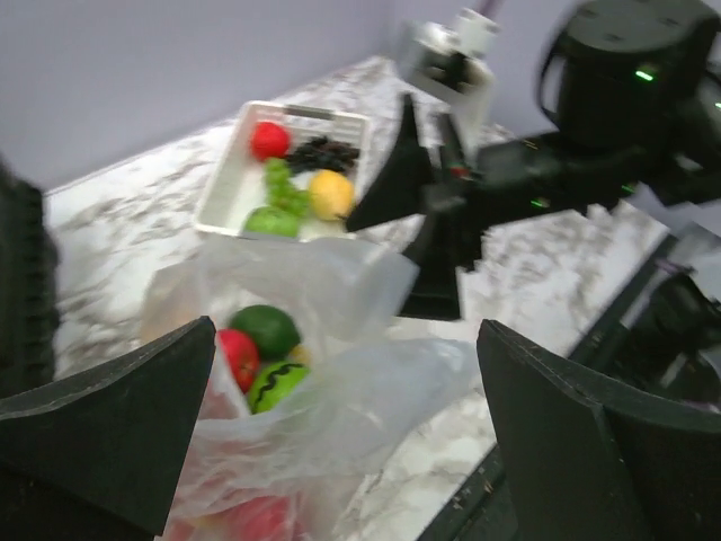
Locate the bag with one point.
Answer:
[349,395]

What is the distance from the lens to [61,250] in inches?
24.34

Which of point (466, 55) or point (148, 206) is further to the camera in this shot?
point (148, 206)

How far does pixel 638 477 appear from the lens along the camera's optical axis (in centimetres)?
6.4

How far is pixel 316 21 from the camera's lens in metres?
0.846

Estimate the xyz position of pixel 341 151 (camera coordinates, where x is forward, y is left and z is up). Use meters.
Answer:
(0.726, 0.036, 0.204)

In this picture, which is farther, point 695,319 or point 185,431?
point 695,319

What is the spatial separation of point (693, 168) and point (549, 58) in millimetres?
110

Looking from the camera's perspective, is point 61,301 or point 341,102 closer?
point 61,301

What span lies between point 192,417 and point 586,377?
0.352 ft

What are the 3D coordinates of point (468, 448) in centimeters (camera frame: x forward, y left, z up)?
(51.2, -12.2, -20.0)

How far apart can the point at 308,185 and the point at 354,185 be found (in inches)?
3.43

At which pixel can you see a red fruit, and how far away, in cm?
(239, 355), 44.2 cm

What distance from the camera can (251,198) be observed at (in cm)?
70.6

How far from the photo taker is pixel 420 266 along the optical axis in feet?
0.894

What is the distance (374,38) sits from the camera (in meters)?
0.999

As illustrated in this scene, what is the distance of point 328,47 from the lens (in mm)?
915

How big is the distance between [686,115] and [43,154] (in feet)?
2.539

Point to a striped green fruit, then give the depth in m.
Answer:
(274,383), 0.445 m

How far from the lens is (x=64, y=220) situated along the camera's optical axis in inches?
25.59
